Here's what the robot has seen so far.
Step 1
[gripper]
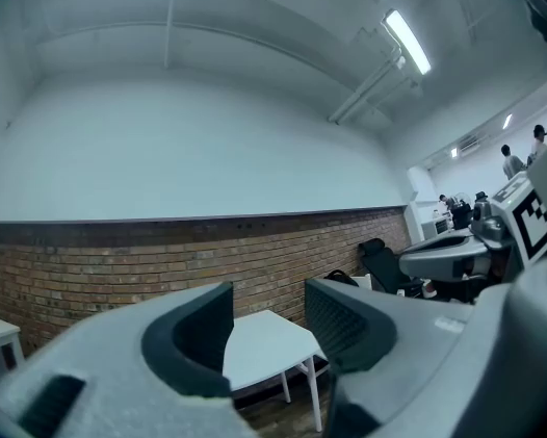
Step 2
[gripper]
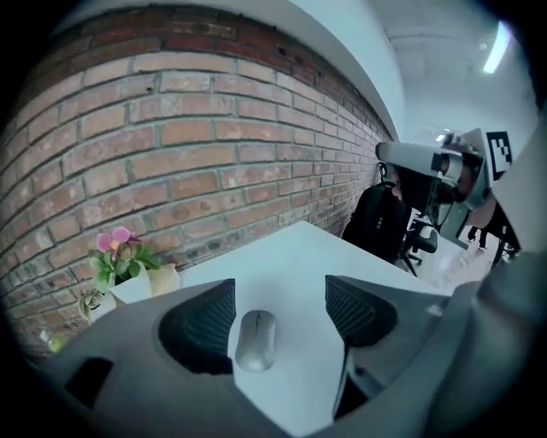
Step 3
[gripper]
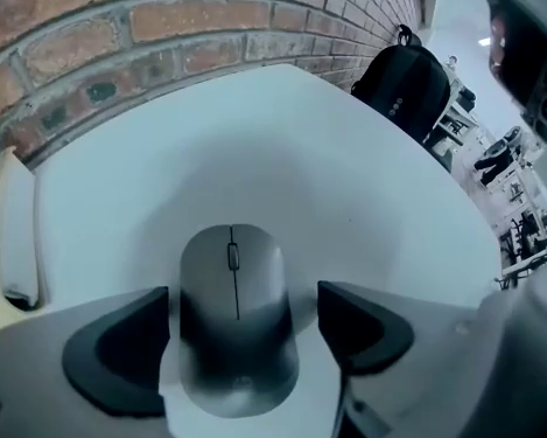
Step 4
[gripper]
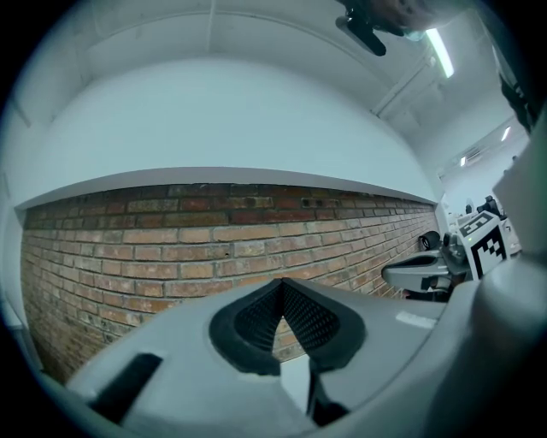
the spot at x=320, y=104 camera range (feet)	2
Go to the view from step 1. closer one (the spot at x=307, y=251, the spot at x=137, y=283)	spot at x=137, y=283
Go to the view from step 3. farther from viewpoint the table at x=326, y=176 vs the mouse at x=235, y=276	table
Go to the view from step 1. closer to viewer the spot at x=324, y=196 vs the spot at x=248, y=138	spot at x=248, y=138
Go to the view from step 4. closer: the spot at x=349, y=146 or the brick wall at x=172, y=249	brick wall at x=172, y=249
